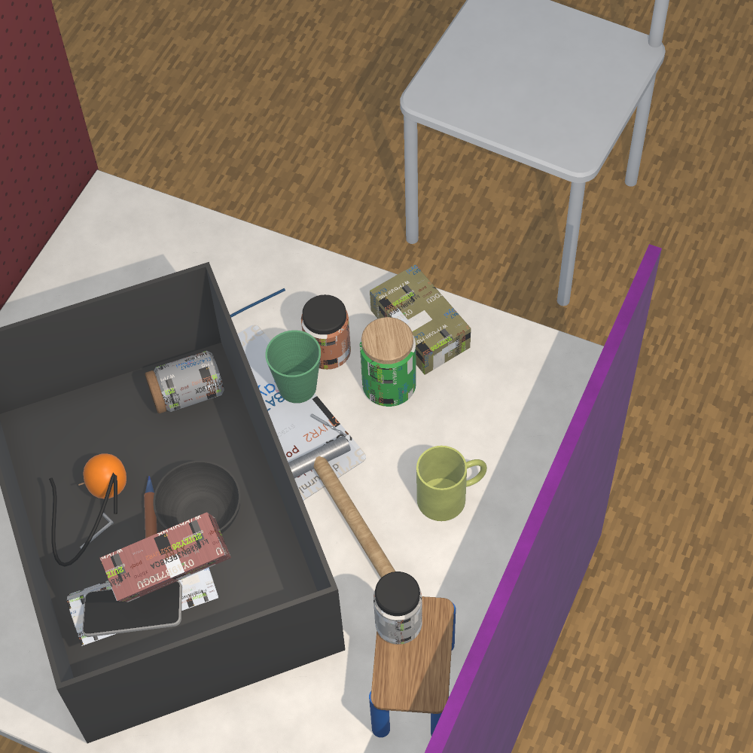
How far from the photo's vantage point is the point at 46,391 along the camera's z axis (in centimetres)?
257.5

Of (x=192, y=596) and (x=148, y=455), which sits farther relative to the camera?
(x=148, y=455)

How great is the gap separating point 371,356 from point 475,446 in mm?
231

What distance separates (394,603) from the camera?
2119 mm

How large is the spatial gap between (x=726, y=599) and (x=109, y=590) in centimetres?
136.6

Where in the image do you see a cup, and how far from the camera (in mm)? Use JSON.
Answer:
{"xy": [294, 364], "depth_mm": 2589}

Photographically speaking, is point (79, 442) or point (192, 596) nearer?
point (192, 596)

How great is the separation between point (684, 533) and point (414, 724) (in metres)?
1.09

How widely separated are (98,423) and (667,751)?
1.25 m

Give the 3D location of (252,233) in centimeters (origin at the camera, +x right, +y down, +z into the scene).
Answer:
(-21.9, -25.2, 276.4)

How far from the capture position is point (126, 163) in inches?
147.45

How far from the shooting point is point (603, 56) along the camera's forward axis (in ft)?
10.71

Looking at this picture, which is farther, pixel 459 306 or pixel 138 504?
pixel 459 306

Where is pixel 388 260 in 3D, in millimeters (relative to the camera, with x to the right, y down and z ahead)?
(28, -263, 3571)

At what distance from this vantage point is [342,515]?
8.031 feet

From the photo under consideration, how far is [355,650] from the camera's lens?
2345 millimetres

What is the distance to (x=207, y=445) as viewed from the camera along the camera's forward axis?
253.6 cm

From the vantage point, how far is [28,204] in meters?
2.67
